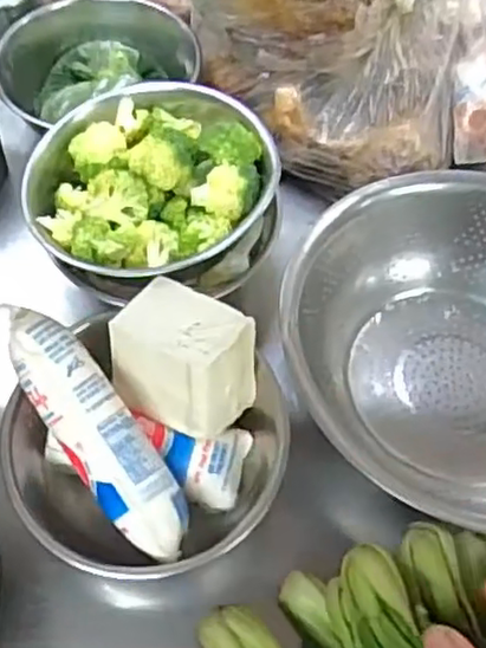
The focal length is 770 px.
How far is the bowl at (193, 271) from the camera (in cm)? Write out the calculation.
Edge pixels: (20, 193), (279, 193)
Actual span ≈ 18.3 cm
Apparent span = 279 - 20 = 259 px
Distance from the camera = focal length · actual span / apparent span = 770 · 18.3 / 259 = 54.4 cm
